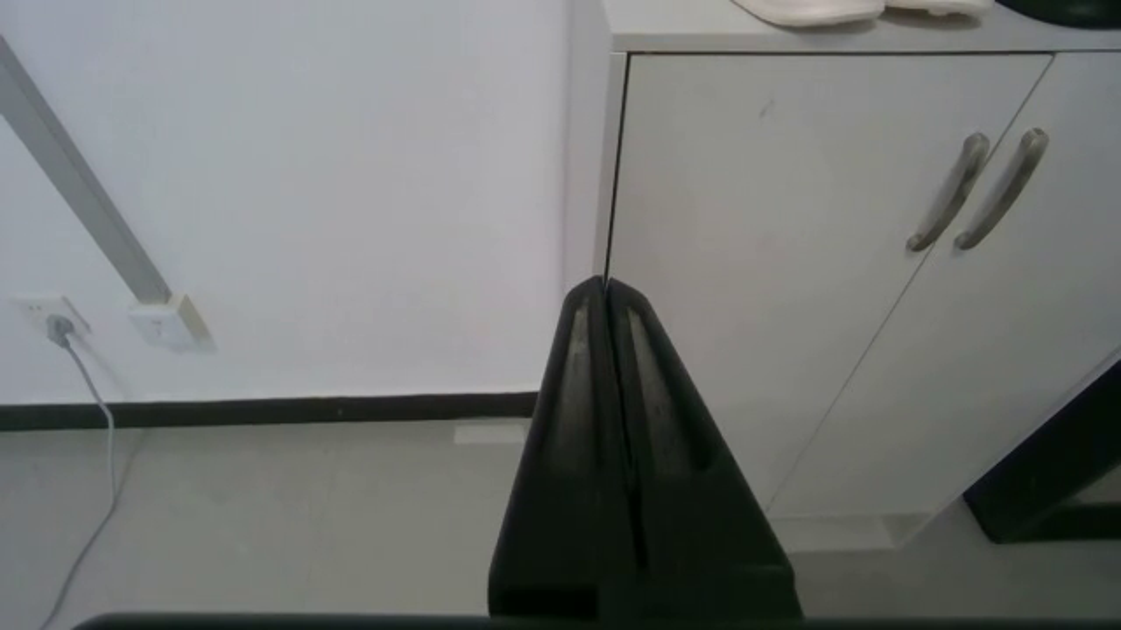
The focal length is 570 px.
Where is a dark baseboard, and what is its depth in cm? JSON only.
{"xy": [430, 405], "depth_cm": 86.3}
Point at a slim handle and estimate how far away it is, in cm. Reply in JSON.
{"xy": [974, 147], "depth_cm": 32.1}
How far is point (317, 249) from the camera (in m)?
0.66
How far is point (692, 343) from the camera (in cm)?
43.4
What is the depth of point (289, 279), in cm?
68.6
